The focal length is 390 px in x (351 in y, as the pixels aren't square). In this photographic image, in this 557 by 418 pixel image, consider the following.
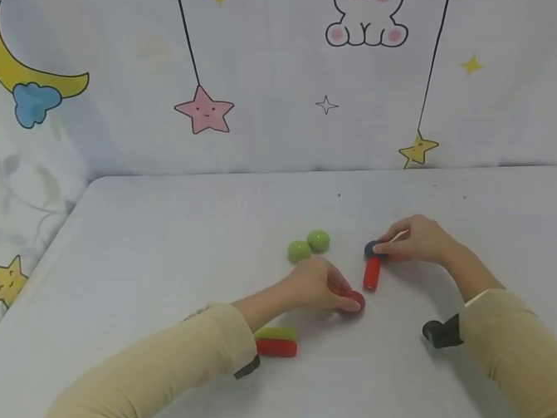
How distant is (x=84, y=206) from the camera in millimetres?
720

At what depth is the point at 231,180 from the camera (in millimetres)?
760

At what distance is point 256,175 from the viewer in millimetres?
772

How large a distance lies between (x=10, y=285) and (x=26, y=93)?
33.1 centimetres

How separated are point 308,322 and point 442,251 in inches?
7.60

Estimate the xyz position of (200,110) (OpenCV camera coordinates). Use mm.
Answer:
(-134, -189, 670)

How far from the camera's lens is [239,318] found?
367 millimetres

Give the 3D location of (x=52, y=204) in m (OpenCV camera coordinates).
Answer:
(-0.389, -0.009, 0.672)

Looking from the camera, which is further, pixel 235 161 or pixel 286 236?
pixel 235 161

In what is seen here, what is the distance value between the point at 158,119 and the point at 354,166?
14.72 inches

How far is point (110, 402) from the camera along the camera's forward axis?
28.3 centimetres

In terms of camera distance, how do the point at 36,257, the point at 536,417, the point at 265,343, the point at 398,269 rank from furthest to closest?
the point at 36,257 → the point at 398,269 → the point at 265,343 → the point at 536,417

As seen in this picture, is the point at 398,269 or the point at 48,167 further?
the point at 48,167

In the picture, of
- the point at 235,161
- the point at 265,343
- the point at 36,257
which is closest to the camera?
the point at 265,343

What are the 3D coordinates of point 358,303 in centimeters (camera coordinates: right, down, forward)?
(9.8, 12.9, 48.3)

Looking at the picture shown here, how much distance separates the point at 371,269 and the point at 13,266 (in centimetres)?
51.7

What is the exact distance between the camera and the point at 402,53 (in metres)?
0.58

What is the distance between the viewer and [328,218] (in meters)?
0.66

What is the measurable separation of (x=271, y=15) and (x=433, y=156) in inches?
16.10

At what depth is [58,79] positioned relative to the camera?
2.080ft

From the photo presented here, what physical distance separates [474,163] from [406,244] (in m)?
0.34

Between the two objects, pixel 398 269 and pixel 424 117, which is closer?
pixel 398 269

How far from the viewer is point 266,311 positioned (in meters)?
0.40
